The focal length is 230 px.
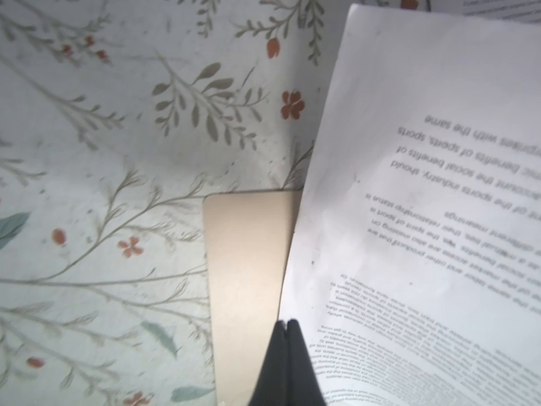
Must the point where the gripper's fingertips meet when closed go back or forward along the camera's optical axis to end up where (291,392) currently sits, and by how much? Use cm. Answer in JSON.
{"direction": "back", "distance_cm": 3.3}

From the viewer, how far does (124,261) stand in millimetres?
138

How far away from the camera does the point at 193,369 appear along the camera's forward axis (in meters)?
0.16

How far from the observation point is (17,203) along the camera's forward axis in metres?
0.12

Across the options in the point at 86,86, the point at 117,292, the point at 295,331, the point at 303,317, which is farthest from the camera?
the point at 303,317

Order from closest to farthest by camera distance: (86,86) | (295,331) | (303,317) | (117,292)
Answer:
1. (295,331)
2. (86,86)
3. (117,292)
4. (303,317)

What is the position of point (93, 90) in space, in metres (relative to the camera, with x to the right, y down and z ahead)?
(-0.086, -0.052, 0.118)

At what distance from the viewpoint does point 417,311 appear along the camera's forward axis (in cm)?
12.2

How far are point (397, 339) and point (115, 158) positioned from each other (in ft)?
0.62

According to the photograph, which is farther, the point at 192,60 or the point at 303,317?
the point at 303,317

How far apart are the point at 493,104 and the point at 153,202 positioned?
16.6cm

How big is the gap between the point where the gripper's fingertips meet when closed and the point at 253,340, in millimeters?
91

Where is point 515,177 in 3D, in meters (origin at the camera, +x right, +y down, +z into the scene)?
(0.098, -0.010, 0.084)

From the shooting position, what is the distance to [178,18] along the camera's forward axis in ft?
0.39

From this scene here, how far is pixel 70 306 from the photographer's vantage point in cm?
13.6

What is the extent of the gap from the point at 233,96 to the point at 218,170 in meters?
0.04

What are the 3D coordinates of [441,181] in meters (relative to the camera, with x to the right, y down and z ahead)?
(0.077, -0.009, 0.097)

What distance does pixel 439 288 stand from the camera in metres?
0.11

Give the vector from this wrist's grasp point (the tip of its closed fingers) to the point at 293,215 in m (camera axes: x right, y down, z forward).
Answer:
(0.011, -0.043, 0.064)

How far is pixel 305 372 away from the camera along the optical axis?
66 mm

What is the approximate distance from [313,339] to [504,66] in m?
0.18

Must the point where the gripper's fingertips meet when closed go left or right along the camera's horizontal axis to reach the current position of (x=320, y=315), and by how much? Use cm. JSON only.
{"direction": "right", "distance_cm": 3.1}

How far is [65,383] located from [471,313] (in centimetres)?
23.1

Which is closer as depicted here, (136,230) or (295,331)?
(295,331)

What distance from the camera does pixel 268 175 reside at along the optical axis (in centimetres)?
14.8

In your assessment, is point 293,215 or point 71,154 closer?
point 71,154
